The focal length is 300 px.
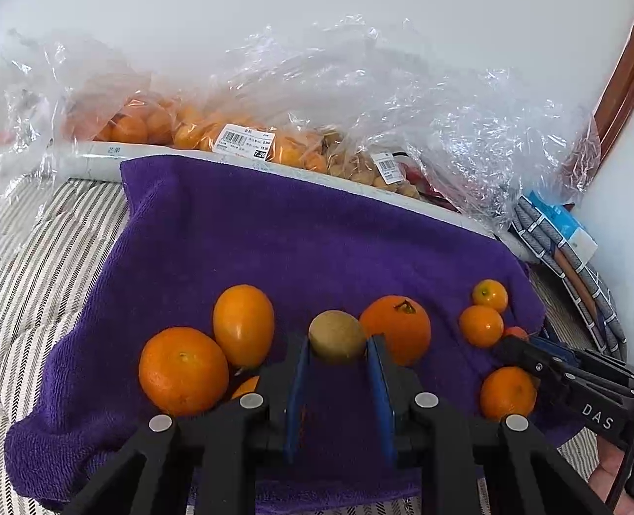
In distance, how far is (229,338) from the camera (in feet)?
0.428

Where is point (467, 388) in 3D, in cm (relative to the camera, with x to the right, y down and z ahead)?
(10.0, 8.8, 17.1)

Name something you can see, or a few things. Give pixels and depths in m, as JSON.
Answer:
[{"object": "kiwi", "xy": [337, 335], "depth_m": 0.117}, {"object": "purple towel", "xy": [254, 240], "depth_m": 0.209}]

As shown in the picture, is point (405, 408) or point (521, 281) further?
point (521, 281)

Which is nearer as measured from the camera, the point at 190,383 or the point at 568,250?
the point at 190,383

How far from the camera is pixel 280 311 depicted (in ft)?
0.579

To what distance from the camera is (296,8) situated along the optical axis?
0.849ft

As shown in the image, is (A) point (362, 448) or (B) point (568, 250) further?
(B) point (568, 250)

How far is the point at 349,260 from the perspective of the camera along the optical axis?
0.227 meters

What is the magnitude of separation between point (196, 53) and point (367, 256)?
30.1cm

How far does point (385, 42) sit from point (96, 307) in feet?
1.266

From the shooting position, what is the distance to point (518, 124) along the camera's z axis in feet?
0.872

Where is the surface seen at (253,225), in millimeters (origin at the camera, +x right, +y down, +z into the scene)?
(-46, -23, 216)

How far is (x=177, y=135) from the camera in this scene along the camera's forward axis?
0.893 ft

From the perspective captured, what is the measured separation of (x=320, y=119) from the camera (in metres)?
0.319

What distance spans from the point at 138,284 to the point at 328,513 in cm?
14.5

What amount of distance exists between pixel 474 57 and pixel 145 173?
0.423m

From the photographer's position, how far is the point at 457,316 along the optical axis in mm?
216
